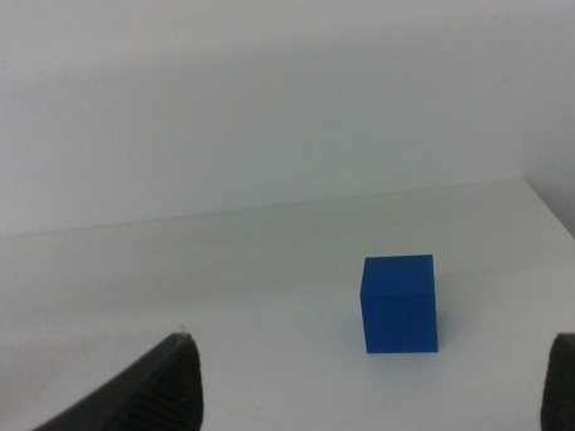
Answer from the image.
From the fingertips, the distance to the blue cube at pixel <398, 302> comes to 25 cm.
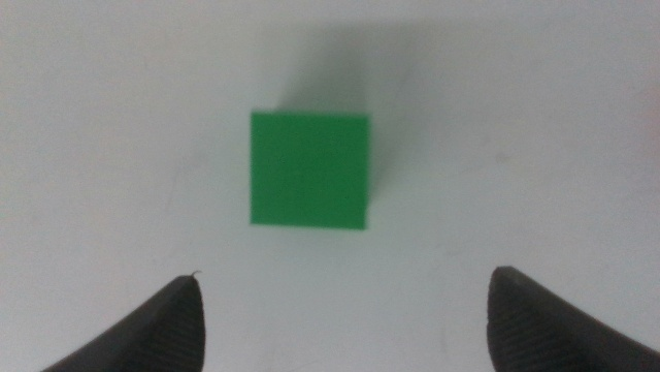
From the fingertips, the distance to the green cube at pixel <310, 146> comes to 8 cm.
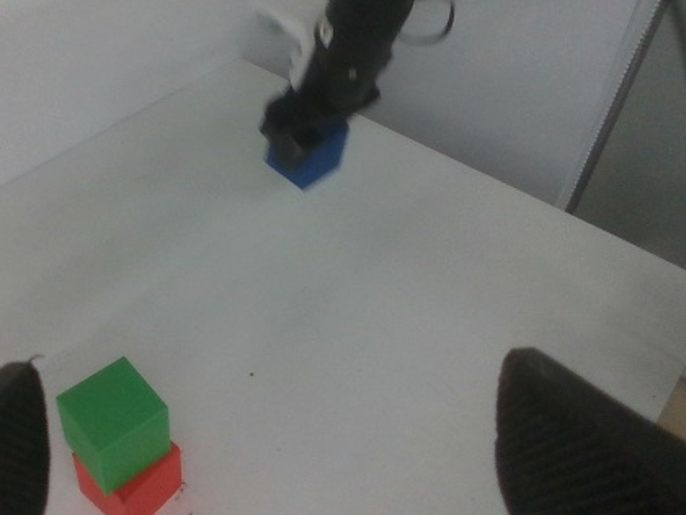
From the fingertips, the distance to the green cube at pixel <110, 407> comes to 35 cm.
